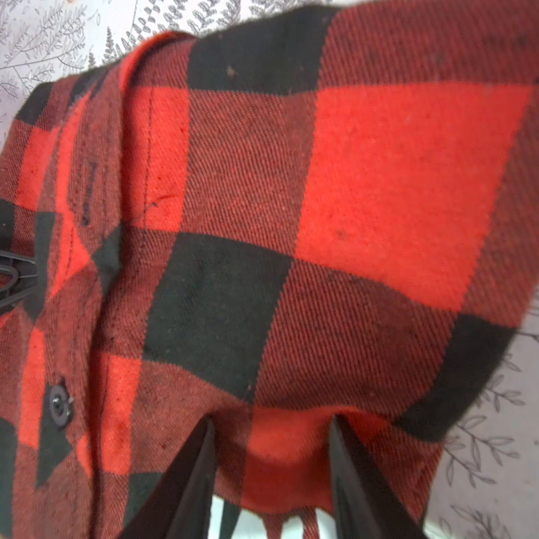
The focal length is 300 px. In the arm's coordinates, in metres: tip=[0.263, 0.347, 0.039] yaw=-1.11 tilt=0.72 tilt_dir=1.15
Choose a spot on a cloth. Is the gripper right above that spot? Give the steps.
Cloth: pixel (287, 199)
Where the gripper would land: (274, 430)
Gap right in the image ~ 0.010 m
Gap up in the image ~ 0.068 m
Image right, in the arm's axes = (cos(yaw), sin(yaw)) = (cos(-1.11), sin(-1.11)) = (0.445, -0.896)
Image up, in the arm's axes = (-sin(yaw), cos(yaw)) = (0.896, 0.445)
Move = gap right * image right + gap up * image up = 0.010 * (0.445, -0.896) + 0.068 * (0.896, 0.445) = (0.065, 0.021) m
New position = tip + move = (0.263, 0.347) + (0.065, 0.021) = (0.328, 0.368) m
Length of the move = sqrt(0.065**2 + 0.021**2) = 0.068 m
Lined up (within 0.02 m)? 0.068 >= 0.02, so no
